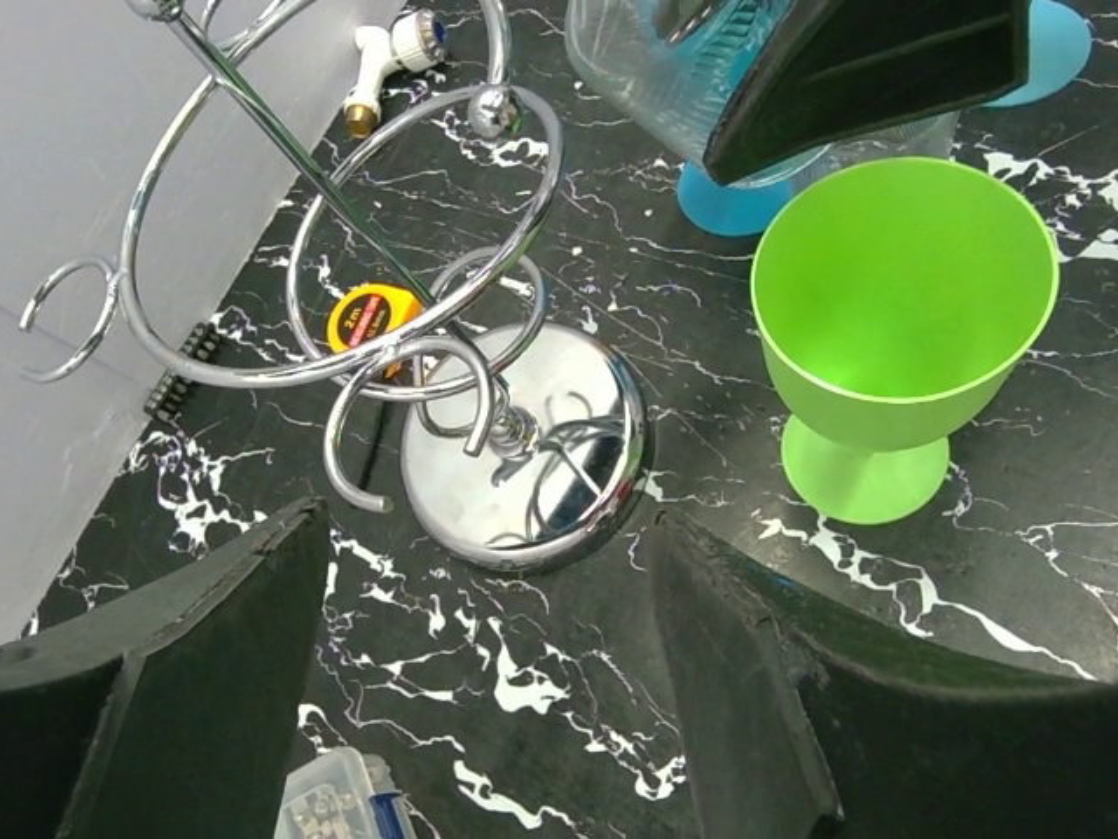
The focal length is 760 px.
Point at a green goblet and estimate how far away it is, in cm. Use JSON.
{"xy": [904, 266], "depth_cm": 26.5}
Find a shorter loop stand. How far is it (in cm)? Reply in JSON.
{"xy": [523, 453], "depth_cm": 41.5}
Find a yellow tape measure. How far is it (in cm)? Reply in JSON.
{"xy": [378, 306], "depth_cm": 48.8}
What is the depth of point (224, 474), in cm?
51.1
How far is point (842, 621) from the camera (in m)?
0.088
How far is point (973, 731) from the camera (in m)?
0.048
